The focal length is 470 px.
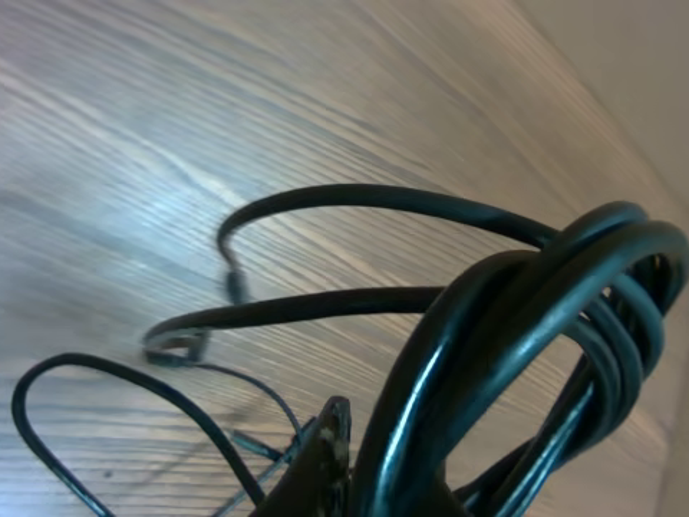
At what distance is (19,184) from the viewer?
0.31 m

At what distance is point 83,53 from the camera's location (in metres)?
0.32

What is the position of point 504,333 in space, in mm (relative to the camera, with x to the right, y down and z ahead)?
(25, 12, 71)

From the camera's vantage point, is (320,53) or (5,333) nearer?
(5,333)

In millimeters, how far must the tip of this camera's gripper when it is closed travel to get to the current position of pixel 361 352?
353

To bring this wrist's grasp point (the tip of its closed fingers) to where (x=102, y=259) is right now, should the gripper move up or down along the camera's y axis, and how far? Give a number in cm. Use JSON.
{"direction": "up", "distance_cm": 3.3}

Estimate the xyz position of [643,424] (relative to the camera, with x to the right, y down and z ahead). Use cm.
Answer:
(49.1, 27.2, 73.0)

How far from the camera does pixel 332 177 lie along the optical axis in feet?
1.39

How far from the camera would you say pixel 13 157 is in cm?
30.6

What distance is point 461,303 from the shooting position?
0.247 feet

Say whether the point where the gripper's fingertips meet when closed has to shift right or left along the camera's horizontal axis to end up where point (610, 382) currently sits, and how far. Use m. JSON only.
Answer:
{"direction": "right", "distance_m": 0.051}

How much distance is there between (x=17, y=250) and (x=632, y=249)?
0.35 meters

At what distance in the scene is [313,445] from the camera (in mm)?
72

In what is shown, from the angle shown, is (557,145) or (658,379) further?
(658,379)

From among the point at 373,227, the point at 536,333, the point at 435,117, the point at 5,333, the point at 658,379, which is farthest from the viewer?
the point at 658,379

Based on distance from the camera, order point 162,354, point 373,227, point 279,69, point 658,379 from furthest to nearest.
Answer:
point 658,379 > point 373,227 > point 279,69 > point 162,354

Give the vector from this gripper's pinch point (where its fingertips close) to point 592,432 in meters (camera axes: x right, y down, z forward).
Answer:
(0.052, 0.007, 0.009)

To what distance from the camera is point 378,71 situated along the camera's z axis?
0.45 m

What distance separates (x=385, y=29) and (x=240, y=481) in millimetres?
429

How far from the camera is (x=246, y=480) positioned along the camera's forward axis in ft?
1.26

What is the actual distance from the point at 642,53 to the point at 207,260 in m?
0.56

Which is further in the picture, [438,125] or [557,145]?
[557,145]

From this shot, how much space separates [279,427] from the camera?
40.3 cm

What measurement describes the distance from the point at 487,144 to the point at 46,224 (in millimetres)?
431

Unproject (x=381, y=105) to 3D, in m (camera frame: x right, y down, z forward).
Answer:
(0.036, -0.148, 0.450)

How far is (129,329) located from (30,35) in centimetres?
20.3

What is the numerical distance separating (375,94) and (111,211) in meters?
0.26
